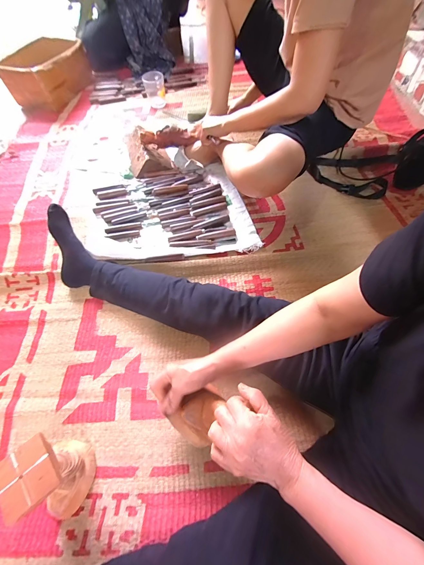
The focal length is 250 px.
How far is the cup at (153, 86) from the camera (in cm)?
107.3
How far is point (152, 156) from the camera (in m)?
0.866
